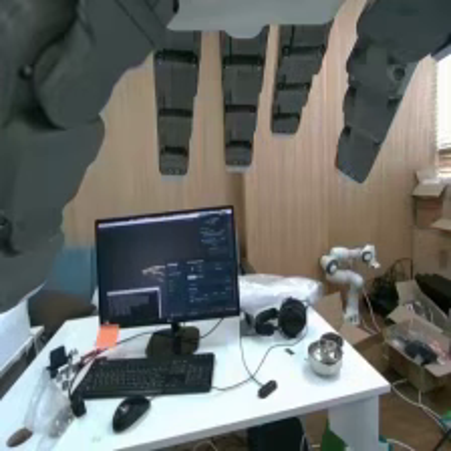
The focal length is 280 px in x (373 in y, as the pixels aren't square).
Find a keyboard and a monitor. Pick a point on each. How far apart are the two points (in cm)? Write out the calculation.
Keyboard: pixel (147, 375), depth ≈ 90.6 cm
Monitor: pixel (168, 270), depth ≈ 106.0 cm
Gap across the image ≈ 24.4 cm
Depth gap = 106.0 − 90.6 = 15.4 cm
Distance = √(gap across the image² + depth gap²) = √(24.4² + 15.4²) = 28.9 cm
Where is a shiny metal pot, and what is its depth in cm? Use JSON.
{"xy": [325, 355], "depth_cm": 87.7}
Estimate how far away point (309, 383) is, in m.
0.84
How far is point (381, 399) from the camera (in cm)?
185.4
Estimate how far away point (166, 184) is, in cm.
269.0
